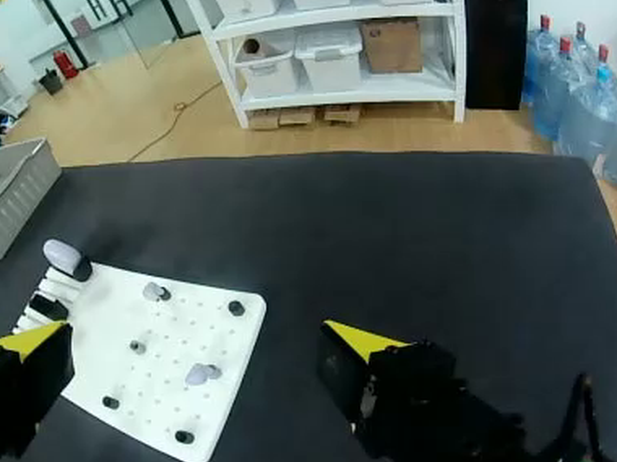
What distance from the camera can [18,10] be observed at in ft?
8.129

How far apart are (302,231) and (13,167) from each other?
673mm

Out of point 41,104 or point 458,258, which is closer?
point 458,258

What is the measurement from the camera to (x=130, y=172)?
46.7 cm

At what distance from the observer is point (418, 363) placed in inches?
3.22

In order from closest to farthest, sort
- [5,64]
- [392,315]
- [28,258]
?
[392,315] < [28,258] < [5,64]

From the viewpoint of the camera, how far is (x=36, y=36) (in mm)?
2843

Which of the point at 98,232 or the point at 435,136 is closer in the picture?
the point at 98,232

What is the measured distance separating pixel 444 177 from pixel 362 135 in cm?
130.5

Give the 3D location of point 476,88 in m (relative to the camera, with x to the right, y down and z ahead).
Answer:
(0.888, -0.661, 1.466)

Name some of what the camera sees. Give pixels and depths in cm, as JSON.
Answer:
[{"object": "board", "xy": [135, 389], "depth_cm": 25.3}]

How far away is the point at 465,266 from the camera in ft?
0.955

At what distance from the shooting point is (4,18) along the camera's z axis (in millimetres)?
2481

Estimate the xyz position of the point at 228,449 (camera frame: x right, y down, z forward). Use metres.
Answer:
(-0.049, 0.172, 0.224)

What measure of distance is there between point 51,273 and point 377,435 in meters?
0.443

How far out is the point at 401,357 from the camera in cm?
8.6

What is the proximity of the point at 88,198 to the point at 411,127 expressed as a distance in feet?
4.839

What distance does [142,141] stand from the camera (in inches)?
76.79
